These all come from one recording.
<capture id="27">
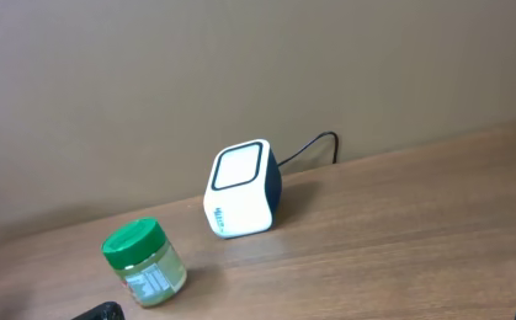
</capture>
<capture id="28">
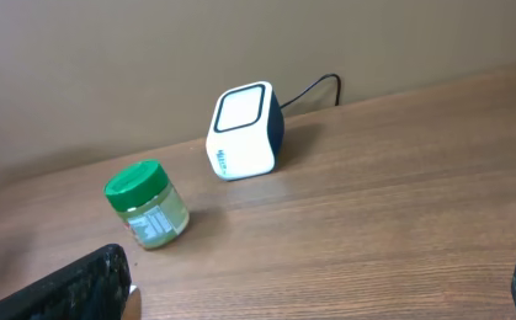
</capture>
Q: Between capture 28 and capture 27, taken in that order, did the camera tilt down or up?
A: Up.
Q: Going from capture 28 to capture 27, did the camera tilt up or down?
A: Up.
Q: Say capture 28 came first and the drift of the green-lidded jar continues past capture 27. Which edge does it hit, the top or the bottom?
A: The bottom.
